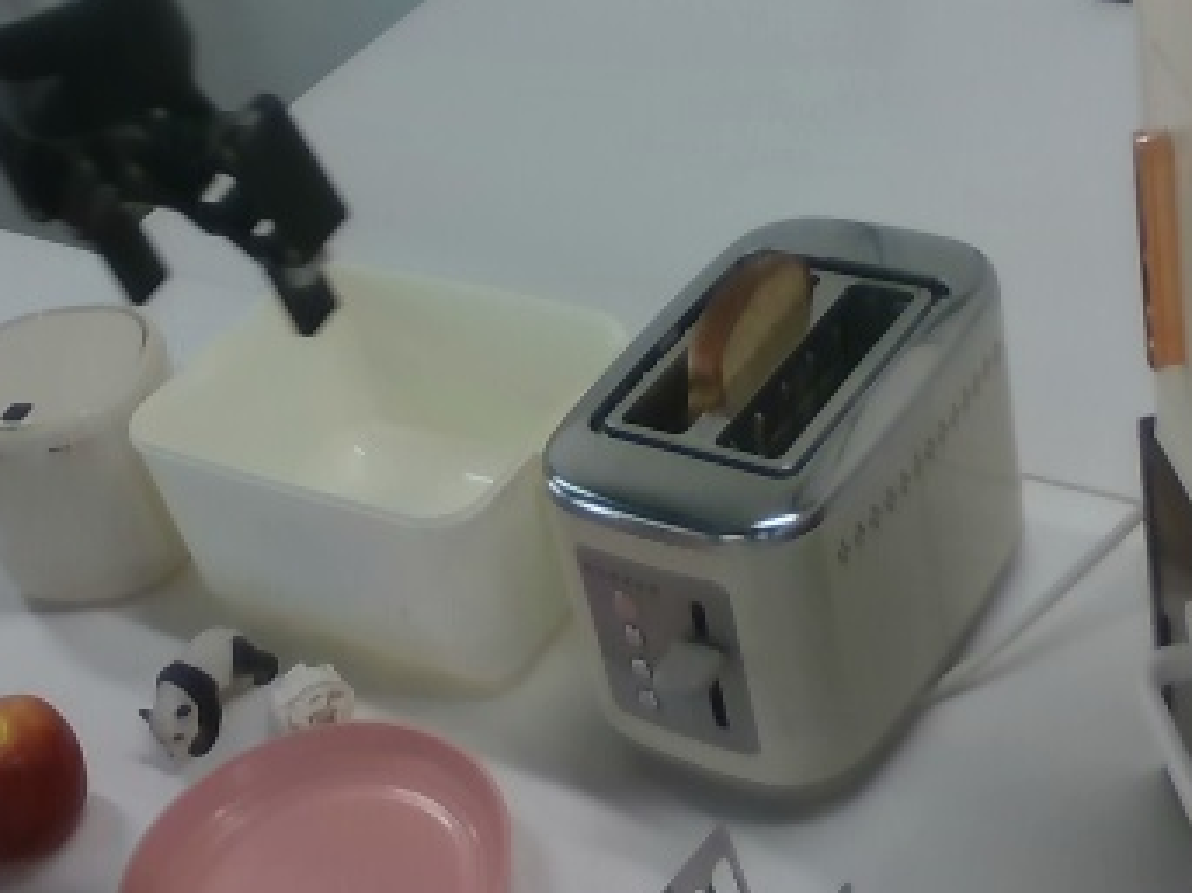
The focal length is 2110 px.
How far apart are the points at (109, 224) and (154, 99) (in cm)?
11.3
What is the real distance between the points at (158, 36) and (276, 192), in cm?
6.8
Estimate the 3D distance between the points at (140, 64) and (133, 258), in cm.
13.8
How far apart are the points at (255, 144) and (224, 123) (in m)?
0.016
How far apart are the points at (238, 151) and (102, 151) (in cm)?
7.4
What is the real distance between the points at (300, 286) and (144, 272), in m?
0.099
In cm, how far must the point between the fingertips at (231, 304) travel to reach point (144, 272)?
4.4
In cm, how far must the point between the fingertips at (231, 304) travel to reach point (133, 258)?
4.7
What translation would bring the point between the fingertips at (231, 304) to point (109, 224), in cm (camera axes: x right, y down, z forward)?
-4.9, -3.2, 0.2
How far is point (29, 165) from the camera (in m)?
0.825
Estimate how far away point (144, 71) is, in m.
0.737
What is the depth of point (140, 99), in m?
0.740
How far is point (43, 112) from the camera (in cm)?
73.8
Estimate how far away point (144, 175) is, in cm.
76.6
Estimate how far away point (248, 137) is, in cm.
73.7
